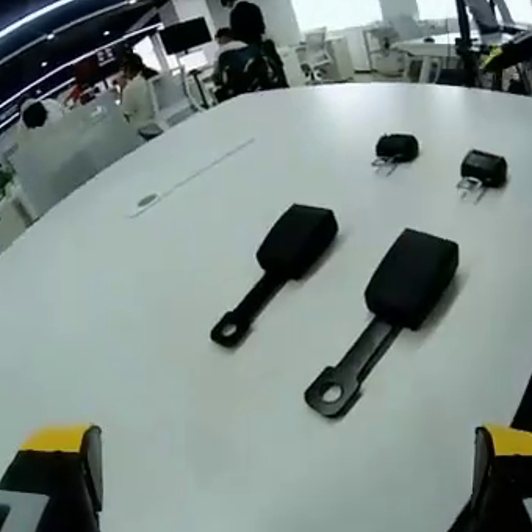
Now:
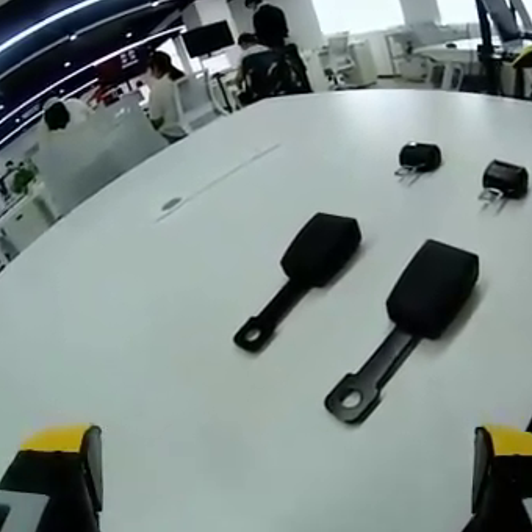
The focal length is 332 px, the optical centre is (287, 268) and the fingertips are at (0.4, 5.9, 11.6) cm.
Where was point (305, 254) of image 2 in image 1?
[281, 246]
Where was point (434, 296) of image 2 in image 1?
[414, 286]
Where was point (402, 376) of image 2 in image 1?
[383, 367]
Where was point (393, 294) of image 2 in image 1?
[371, 285]
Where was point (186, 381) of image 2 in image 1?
[164, 379]
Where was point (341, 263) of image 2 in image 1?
[318, 255]
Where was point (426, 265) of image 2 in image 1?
[404, 254]
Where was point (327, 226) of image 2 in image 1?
[303, 217]
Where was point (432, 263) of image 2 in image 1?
[411, 252]
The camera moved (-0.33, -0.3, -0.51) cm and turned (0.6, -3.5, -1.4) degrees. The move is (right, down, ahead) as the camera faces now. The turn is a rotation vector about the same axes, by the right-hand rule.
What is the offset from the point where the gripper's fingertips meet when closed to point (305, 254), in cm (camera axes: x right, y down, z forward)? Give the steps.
Same point in image 1: (281, 246)
Lens distortion: small
Corrected for the turn = (281, 246) rotated by (-0.6, 3.5, 1.4) degrees = (302, 250)
Disparity in y = 250 − 254 = -4 px, too small to triangulate
Depth ≈ 30.0 cm
Right of the camera = (x − centre x) × depth ÷ focal length = (305 − 287) × 30.0 ÷ 332 = 1.6 cm
Down from the camera = (y − centre y) × depth ÷ focal length = (254 − 268) × 30.0 ÷ 332 = -1.3 cm
Offset = (right, down, depth) − fingertips = (1.6, -1.3, 30.0) − (0.4, 5.9, 11.6) = (1.2, -7.2, 18.4) cm
Between the fingers? no
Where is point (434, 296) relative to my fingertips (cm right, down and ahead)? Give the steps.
Same point in image 1: (414, 286)
Lens distortion: too large to triangulate
Depth ≈ 21.7 cm
Right of the camera ≈ 10.4 cm
Down from the camera ≈ 2.0 cm
Offset = (right, down, depth) − fingertips = (10.4, 2.0, 21.7) − (0.4, 5.9, 11.6) = (10.0, -3.9, 10.1) cm
Between the fingers? no
